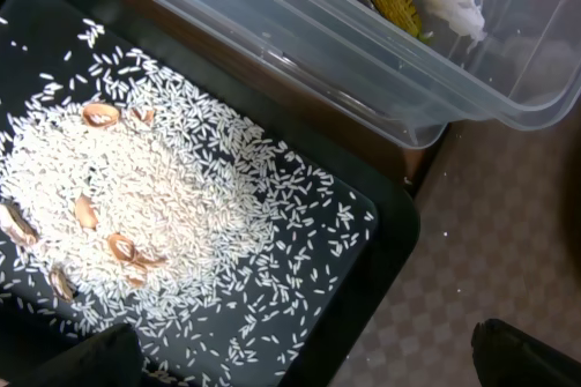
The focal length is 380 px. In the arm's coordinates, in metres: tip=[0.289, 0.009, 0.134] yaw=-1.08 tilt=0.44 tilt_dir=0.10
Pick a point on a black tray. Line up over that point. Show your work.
Black tray: pixel (310, 373)
Going straight down, the gripper lands at: (262, 250)
Offset right in the picture ≈ 0.029 m
Offset up in the picture ≈ -0.077 m
Picture right, in the arm's axes = (cos(yaw), sin(yaw)) = (cos(-1.08), sin(-1.08)) = (0.471, -0.882)
Picture up, in the arm's axes = (-sin(yaw), cos(yaw)) = (0.882, 0.471)
Move = offset right × picture right + offset up × picture up = 0.029 × (0.471, -0.882) + (-0.077) × (0.882, 0.471) = (-0.054, -0.062) m
Goal = tip + move = (0.289, 0.009) + (-0.054, -0.062) = (0.235, -0.053) m
Distance to move = √((-0.054)² + (-0.062)²) = 0.082 m
Lined up before moving (within 0.02 m)? 0.082 ≥ 0.02, so no
